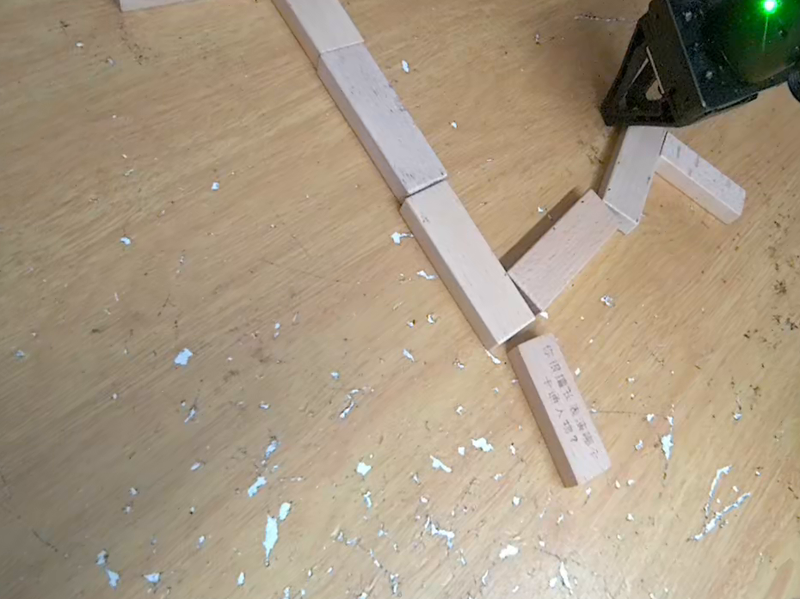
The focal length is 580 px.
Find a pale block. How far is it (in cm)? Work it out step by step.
Position in the image: (452, 241)
Edges: (420, 192), (512, 334)
Span in pixels = sqrt((512 - 420)^2 + (334 - 192)^2) = 169 px
True span: about 8.9 cm
Depth = focal length * true span / span in pixels = 580 * 8.9 / 169 = 30.5 cm
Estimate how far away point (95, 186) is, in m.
0.263
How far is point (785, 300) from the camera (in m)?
0.434
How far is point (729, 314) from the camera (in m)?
0.404
